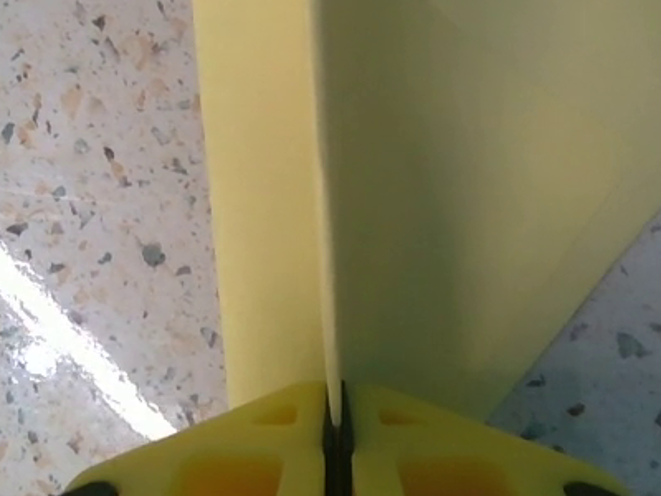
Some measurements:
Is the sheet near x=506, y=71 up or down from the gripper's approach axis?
Up
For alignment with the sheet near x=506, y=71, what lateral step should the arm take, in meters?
Right: 0.024 m
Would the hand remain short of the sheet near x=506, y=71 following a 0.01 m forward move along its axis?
Yes
